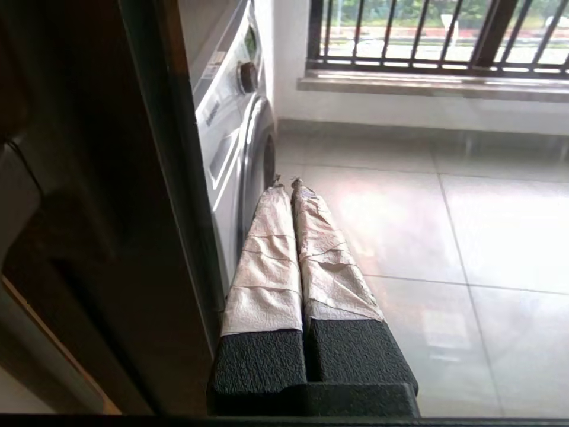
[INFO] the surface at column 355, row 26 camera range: 1.9 m
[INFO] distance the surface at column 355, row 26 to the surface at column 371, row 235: 1.1 m
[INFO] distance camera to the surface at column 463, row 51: 1.9 m
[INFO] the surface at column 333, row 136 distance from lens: 1.9 m
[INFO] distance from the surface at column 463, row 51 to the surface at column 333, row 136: 0.8 m
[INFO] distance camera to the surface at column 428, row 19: 1.9 m
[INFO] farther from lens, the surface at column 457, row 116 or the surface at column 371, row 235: The surface at column 457, row 116
